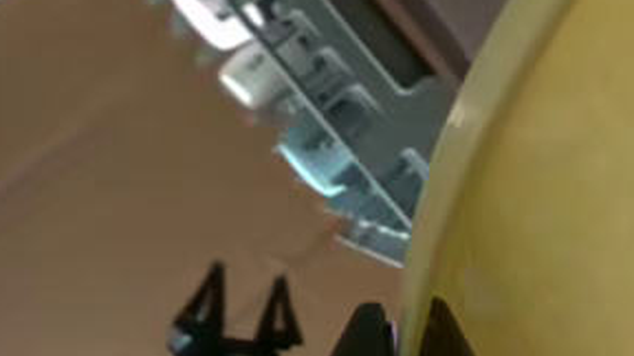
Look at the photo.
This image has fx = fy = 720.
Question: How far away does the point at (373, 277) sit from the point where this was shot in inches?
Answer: 48.5 inches.

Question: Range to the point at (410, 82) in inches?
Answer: 23.6 inches.

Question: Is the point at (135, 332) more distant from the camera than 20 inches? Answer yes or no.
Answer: Yes.

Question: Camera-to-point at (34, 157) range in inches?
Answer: 43.8 inches.

